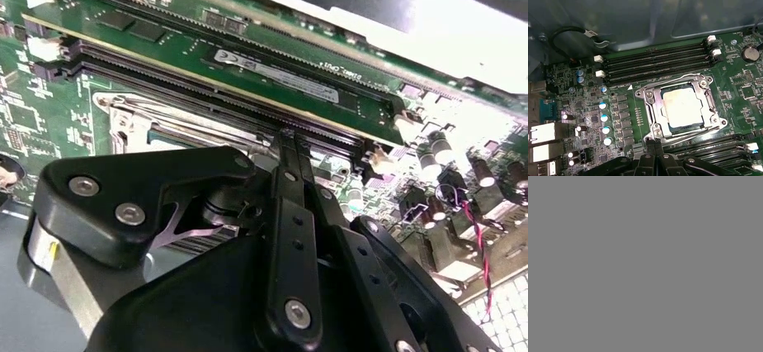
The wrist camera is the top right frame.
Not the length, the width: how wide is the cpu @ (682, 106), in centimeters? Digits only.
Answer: 4.4
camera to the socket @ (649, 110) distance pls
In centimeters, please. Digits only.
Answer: 17.5
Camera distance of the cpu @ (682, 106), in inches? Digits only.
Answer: 6.8
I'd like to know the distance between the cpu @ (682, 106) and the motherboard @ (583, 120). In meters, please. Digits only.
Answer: 0.119
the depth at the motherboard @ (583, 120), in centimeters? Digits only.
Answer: 17.3
